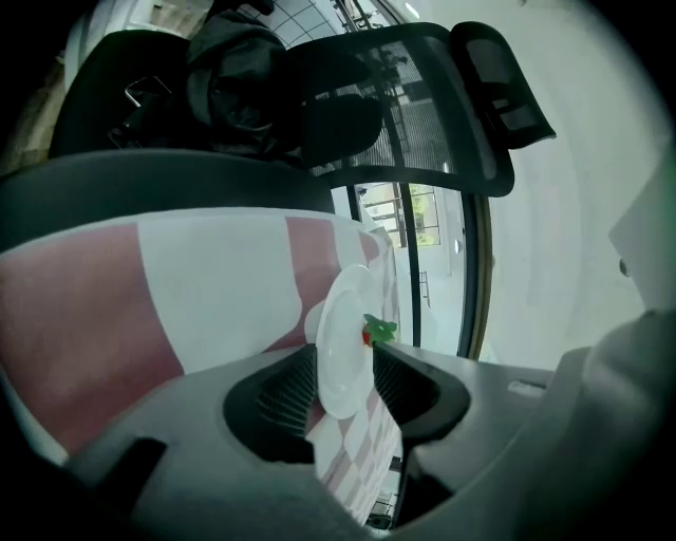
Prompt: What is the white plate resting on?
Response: A checkered tablecloth

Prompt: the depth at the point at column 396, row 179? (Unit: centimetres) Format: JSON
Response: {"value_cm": 29.3}

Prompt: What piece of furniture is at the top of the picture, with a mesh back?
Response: An office chair

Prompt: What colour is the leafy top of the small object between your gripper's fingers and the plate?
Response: The leafy top is green.

